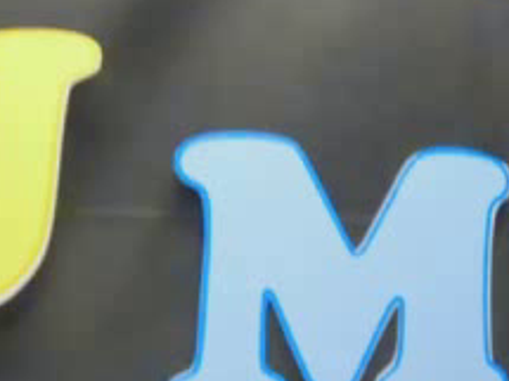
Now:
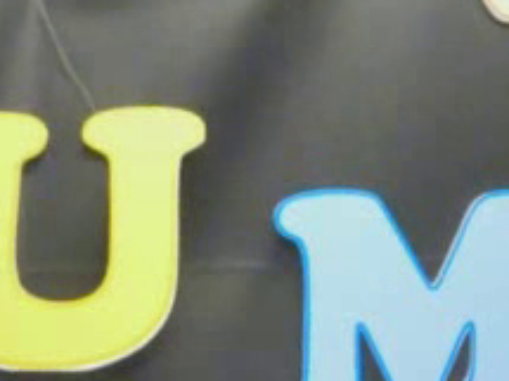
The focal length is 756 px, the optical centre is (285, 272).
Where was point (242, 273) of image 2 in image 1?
[136, 223]
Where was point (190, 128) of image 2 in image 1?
[85, 55]
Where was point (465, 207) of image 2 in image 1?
[399, 164]
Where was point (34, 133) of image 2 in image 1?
out of view
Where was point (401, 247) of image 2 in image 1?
[321, 204]
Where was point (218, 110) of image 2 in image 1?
[122, 40]
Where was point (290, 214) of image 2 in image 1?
[193, 157]
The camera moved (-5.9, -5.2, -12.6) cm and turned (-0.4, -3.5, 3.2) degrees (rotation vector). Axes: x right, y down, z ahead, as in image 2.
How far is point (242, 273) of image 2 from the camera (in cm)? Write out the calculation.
In image 1: (136, 223)
Lens distortion: too large to triangulate
Depth ~ 85.1 cm
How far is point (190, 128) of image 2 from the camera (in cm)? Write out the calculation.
In image 1: (85, 55)
Lens distortion: too large to triangulate
Depth ~ 85.4 cm
